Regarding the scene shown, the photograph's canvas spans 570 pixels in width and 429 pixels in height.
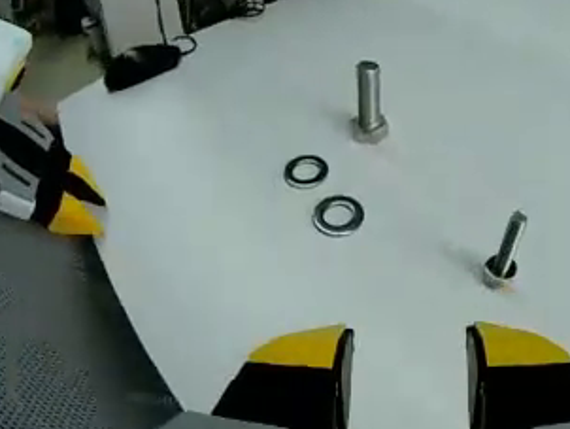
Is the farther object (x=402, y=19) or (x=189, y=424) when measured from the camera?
(x=402, y=19)

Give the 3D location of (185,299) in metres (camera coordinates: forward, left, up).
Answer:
(0.261, 0.068, -0.058)

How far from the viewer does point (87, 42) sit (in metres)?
2.98

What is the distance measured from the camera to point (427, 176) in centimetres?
29.0

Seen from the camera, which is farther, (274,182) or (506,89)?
(506,89)

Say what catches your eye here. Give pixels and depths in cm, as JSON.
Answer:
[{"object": "large upright threaded stud", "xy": [368, 101], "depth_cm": 30.3}, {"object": "small bolt", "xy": [504, 248], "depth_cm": 19.8}, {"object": "black mouse", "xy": [142, 55], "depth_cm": 47.9}]

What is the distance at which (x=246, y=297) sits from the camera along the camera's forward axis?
0.25 m

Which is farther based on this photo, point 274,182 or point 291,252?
point 274,182

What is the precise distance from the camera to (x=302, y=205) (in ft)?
0.97

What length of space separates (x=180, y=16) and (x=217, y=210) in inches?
86.80

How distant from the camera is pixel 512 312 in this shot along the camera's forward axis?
206 mm

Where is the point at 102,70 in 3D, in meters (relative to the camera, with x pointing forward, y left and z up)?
(2.507, 1.352, 0.925)

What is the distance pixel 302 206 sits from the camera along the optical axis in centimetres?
29.5

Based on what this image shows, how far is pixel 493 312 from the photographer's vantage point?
0.21 meters

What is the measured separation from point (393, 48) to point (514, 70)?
5.87 inches

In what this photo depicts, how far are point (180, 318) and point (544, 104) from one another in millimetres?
375

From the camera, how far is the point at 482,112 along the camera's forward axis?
331 millimetres

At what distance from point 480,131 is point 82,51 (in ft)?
11.26
